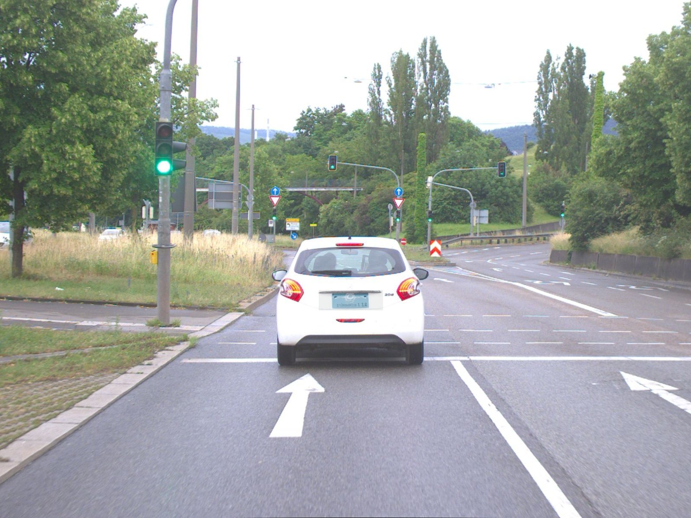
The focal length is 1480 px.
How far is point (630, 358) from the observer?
1735 cm

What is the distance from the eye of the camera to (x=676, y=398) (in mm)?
13106

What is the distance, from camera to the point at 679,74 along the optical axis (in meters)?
50.8

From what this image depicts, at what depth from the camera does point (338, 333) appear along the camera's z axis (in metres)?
15.7

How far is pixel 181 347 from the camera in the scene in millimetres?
18529

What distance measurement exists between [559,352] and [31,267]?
17.2 m

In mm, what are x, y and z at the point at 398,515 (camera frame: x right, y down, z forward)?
(287, 1375, 7986)

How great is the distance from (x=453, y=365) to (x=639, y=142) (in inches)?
1824

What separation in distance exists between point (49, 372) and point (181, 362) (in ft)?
8.35

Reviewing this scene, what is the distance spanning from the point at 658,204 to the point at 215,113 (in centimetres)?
2337

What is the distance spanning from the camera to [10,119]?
30710 millimetres

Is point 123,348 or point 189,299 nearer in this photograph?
point 123,348

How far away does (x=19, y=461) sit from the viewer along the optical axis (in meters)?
9.47

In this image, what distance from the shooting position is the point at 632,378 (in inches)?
582

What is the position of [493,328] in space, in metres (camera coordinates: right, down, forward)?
(2.26, 1.05, 22.59)

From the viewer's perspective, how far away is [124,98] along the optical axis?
31.7 m

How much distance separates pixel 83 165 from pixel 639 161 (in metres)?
35.0

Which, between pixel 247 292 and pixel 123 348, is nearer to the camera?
pixel 123 348

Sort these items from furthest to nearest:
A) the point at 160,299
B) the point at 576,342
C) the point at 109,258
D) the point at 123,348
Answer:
the point at 109,258, the point at 160,299, the point at 576,342, the point at 123,348

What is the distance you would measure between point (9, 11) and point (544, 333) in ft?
47.8

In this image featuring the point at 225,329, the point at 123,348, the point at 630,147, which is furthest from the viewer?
the point at 630,147

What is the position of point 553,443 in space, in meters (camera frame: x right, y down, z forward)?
(1.47, 1.30, 10.46)

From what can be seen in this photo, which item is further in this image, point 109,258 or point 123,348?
point 109,258
